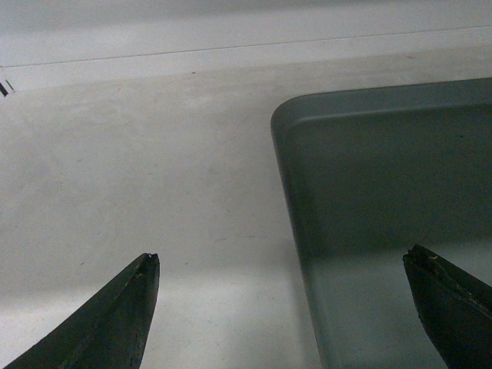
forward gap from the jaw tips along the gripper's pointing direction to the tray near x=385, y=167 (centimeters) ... 10.4
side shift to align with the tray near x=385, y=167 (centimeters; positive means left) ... -7.9
